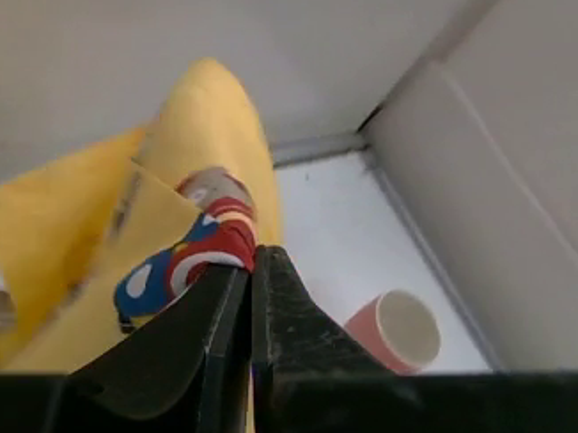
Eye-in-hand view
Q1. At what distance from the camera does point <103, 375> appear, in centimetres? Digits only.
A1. 7.9

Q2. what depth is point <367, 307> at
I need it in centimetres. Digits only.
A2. 68.7

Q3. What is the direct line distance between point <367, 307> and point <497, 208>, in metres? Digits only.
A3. 0.293

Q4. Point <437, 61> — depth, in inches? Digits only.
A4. 35.8

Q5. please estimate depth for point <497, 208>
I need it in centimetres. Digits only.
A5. 88.9

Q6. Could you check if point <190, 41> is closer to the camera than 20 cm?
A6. Nope.

